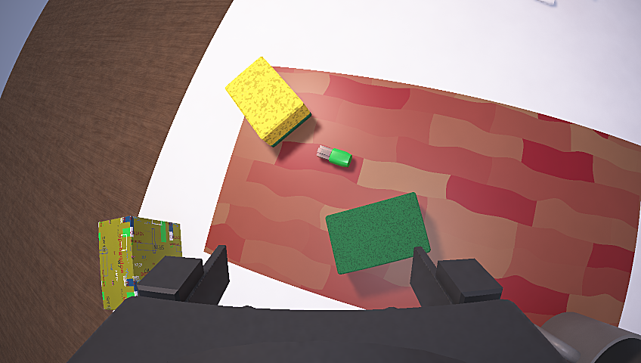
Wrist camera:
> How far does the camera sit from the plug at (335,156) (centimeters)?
~33.6 cm
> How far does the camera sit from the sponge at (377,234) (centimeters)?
~28.7 cm
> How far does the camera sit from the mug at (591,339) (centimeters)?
~17.1 cm
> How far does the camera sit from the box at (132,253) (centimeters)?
~29.5 cm
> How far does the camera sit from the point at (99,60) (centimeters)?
~190.4 cm
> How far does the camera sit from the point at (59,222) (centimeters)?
~170.3 cm
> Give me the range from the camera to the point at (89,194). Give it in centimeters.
~164.9 cm
